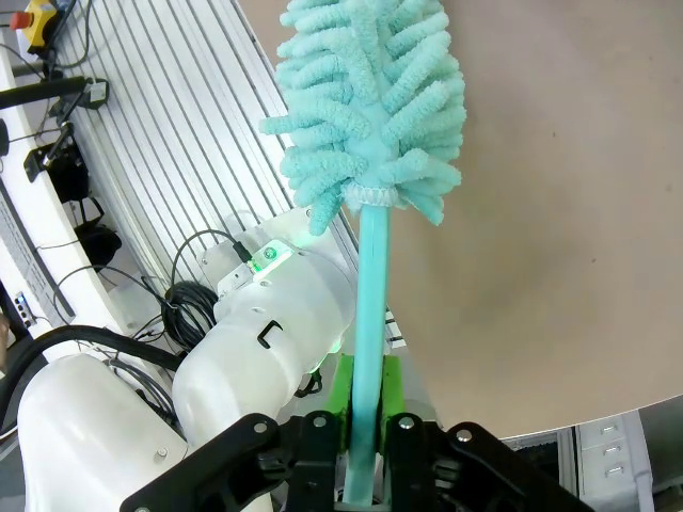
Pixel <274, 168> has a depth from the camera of 444 millimeters.
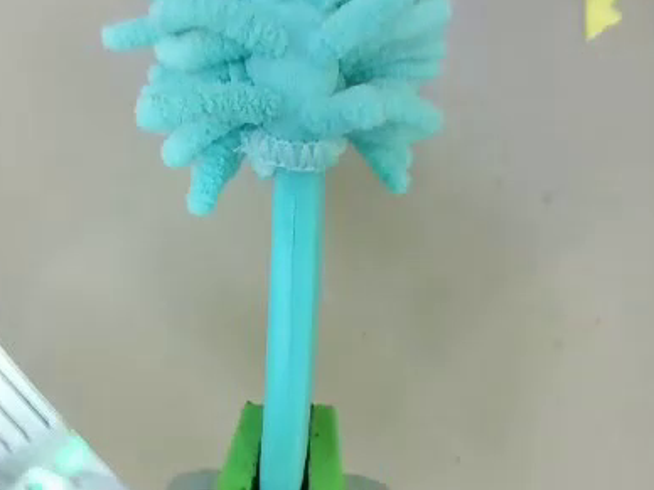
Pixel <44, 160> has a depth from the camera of 288 millimeters.
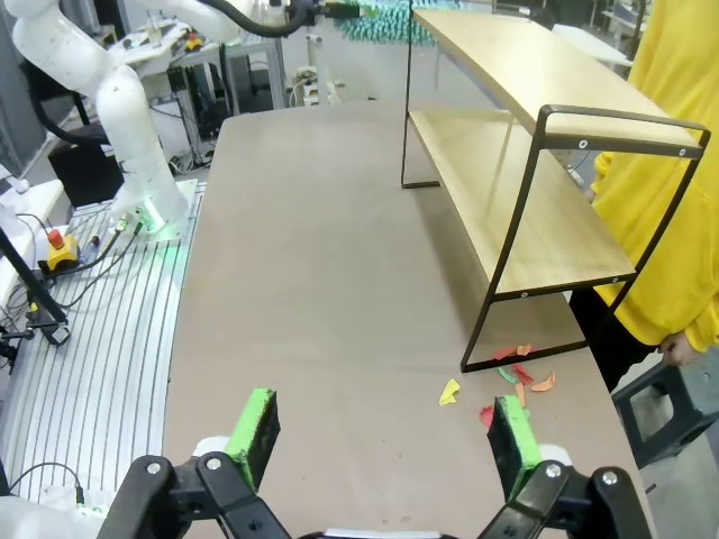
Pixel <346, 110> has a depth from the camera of 1004 millimeters.
